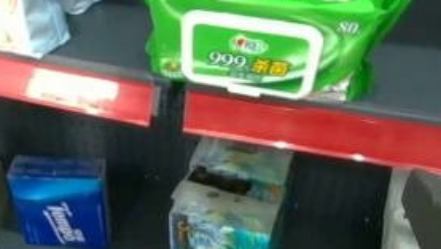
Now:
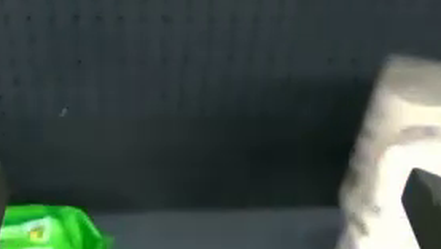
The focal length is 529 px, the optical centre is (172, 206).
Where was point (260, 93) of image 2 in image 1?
out of view
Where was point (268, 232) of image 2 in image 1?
out of view
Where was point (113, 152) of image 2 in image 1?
hidden
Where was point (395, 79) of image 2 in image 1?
out of view
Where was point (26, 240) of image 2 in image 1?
out of view
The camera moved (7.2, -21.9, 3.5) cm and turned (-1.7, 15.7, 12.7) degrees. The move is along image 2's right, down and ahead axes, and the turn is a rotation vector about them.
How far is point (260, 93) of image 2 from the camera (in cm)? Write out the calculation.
Match in image 1: out of view, so can't triangulate
Depth by eye ≈ 64.0 cm
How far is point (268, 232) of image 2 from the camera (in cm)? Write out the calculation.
Match in image 1: out of view, so can't triangulate
Depth by eye ≈ 53.2 cm
